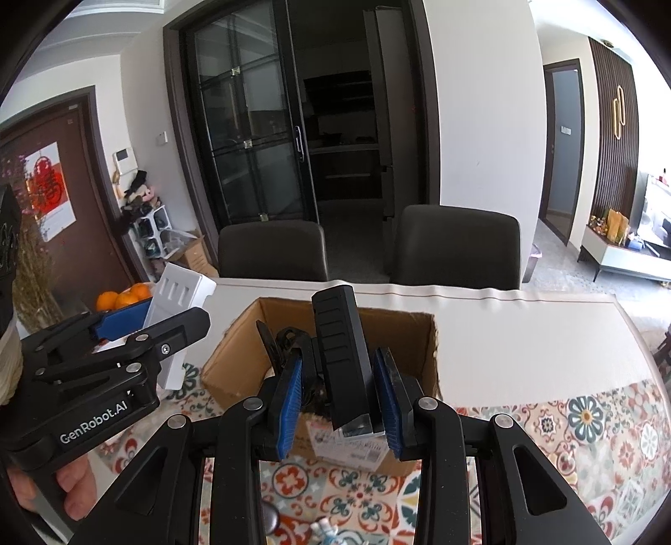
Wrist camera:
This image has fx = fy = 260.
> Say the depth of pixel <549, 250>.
200.8 cm
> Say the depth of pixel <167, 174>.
143.0 cm
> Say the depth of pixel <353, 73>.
233.0 cm
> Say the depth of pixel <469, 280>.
67.5 cm
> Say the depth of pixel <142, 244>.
159.7 cm
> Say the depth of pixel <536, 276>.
170.0 cm
